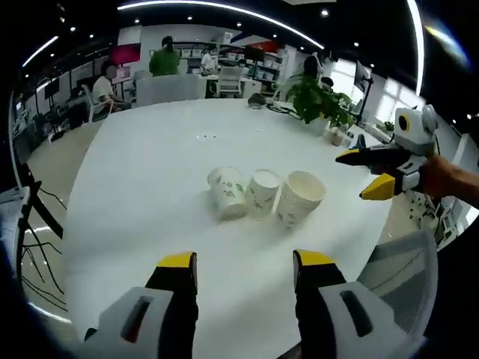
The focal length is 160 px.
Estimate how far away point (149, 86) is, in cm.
75.7
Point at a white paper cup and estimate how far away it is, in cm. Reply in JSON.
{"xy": [263, 186], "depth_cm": 27.3}
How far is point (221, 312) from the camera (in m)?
0.171
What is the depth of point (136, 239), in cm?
23.0
